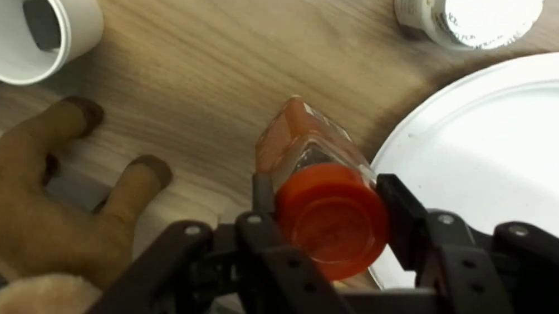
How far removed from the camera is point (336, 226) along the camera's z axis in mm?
149

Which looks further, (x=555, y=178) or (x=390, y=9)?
(x=555, y=178)

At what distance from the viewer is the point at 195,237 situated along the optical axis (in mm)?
113

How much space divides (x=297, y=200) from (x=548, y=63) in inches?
7.48

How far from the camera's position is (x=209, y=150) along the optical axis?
29.6 centimetres

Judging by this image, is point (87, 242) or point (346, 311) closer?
point (346, 311)

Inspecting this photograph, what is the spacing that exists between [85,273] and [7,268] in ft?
0.116

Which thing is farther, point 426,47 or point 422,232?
point 426,47

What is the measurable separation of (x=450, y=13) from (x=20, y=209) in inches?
8.80

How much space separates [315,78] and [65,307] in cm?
19.3

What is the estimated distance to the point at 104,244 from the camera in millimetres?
217

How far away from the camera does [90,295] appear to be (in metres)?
0.181

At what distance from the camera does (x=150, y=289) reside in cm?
9.2

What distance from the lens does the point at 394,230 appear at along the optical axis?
0.498 ft

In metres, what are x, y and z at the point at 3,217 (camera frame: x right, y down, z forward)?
(-0.137, 0.030, 0.195)

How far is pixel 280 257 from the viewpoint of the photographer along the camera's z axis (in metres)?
0.100

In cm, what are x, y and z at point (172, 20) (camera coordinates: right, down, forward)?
(-7.1, -9.0, 26.3)

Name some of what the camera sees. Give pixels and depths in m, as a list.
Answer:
- plate (506, 174): 0.291 m
